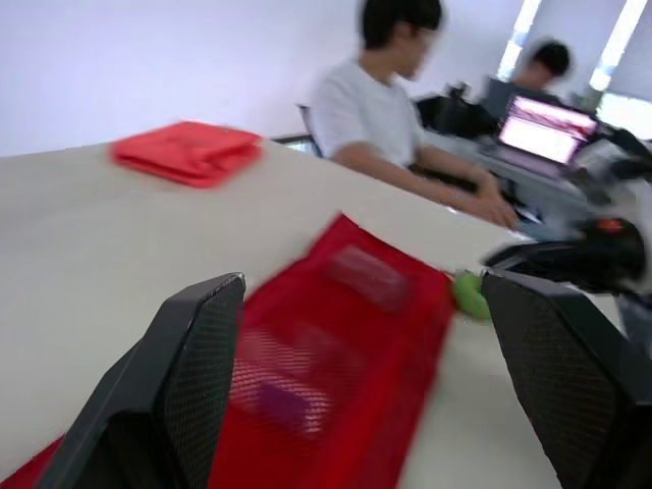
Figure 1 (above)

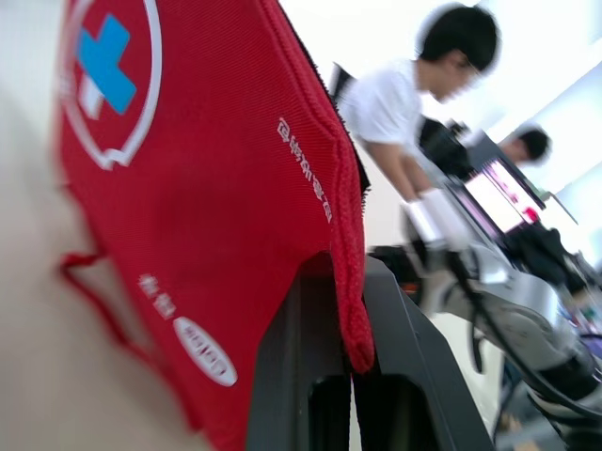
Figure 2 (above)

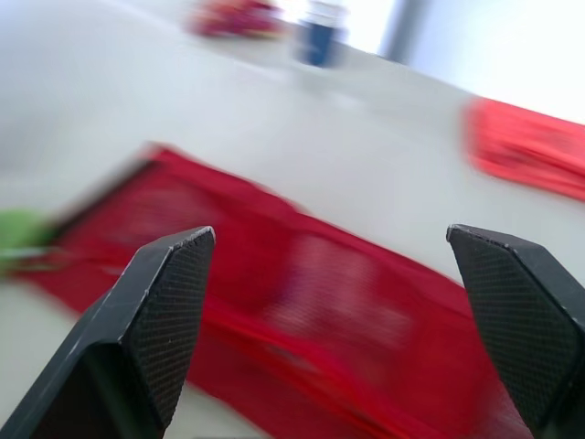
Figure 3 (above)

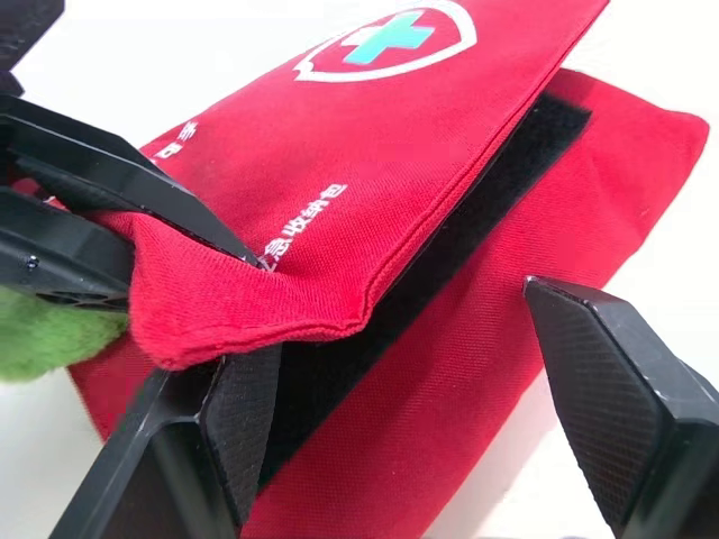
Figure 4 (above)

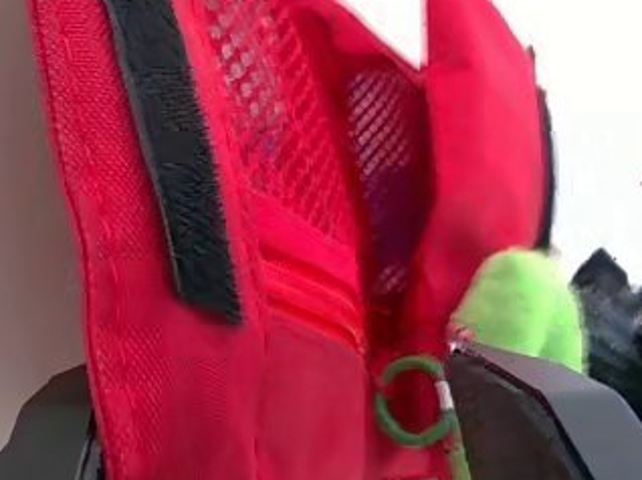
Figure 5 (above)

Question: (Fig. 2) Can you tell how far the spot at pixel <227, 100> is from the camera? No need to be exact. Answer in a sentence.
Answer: The photo places the spot at pixel <227, 100> at a depth of 11 cm.

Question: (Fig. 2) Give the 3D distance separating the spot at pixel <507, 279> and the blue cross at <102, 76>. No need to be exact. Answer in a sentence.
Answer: The spot at pixel <507, 279> and the blue cross at <102, 76> sit about 32 cm from each other.

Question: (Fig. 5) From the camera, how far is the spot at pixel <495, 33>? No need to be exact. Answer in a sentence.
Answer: The distance from the camera to the spot at pixel <495, 33> is 25 cm.

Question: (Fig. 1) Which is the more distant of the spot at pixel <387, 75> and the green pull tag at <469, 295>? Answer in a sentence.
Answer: Looking at the spot at pixel <387, 75> and the green pull tag at <469, 295>, the one further back is the spot at pixel <387, 75>.

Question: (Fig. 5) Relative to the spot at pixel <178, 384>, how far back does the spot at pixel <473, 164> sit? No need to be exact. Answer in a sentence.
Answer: Behind the spot at pixel <178, 384>, at a greater camera distance, sits the spot at pixel <473, 164>, by 15 cm.

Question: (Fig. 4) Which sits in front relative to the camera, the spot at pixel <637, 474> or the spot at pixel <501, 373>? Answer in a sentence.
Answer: In the comparison between the spot at pixel <637, 474> and the spot at pixel <501, 373>, the closer to the camera is the spot at pixel <637, 474>.

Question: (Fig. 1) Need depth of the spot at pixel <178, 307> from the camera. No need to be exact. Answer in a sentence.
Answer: The camera depth at the spot at pixel <178, 307> is 7 cm.

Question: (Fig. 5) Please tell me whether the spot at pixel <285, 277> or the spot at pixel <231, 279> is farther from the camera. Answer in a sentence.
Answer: As for the spot at pixel <285, 277> and the spot at pixel <231, 279>, the farther away is the spot at pixel <285, 277>.

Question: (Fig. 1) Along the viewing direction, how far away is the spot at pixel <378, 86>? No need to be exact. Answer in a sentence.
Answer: The distance between the lens and the spot at pixel <378, 86> is 107 cm.

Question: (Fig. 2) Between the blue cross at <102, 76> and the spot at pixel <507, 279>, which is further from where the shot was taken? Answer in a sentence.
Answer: Between the spot at pixel <507, 279> and the blue cross at <102, 76>, the more distant from the lens is the spot at pixel <507, 279>.

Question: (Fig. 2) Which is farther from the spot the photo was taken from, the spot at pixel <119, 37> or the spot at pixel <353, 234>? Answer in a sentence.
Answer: As for the spot at pixel <119, 37> and the spot at pixel <353, 234>, the farther away is the spot at pixel <119, 37>.

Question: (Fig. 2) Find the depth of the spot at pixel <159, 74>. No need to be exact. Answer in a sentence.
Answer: The depth of the spot at pixel <159, 74> is 13 cm.

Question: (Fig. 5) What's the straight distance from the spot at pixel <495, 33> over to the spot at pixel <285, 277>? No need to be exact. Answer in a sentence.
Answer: As the crow flies, the spot at pixel <495, 33> to the spot at pixel <285, 277> is 15 cm.

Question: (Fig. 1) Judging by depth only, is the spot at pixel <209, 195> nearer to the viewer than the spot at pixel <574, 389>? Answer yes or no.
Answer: no

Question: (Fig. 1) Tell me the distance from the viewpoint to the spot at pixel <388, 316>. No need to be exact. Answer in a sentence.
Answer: The estimated depth of the spot at pixel <388, 316> from the camera is 37 cm.

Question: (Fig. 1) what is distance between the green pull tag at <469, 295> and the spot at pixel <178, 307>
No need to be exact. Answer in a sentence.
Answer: As the crow flies, the green pull tag at <469, 295> to the spot at pixel <178, 307> is 38 cm.

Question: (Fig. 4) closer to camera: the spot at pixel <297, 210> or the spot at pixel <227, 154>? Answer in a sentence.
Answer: Of the spot at pixel <297, 210> and the spot at pixel <227, 154>, the camera is closer to the spot at pixel <297, 210>.

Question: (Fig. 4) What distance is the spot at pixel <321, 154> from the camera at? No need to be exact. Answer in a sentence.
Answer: Measured from the camera, the spot at pixel <321, 154> is 12 cm away.

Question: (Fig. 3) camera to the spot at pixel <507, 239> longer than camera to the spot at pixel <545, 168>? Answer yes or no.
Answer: no

